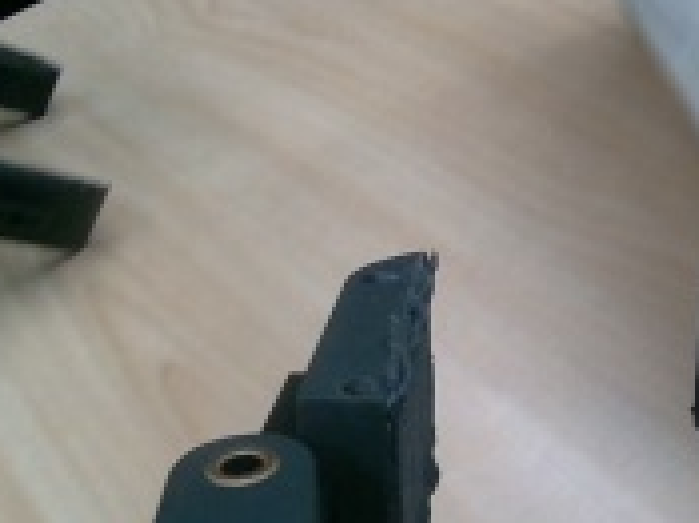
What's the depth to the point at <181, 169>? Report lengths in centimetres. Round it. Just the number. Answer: 33
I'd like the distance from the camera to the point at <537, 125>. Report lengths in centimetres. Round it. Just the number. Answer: 29
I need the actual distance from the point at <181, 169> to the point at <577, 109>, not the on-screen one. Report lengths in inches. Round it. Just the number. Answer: 6
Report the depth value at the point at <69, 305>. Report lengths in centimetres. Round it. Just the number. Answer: 29
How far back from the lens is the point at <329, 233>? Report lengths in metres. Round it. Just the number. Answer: 0.28
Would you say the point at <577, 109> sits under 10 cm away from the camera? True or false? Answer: false
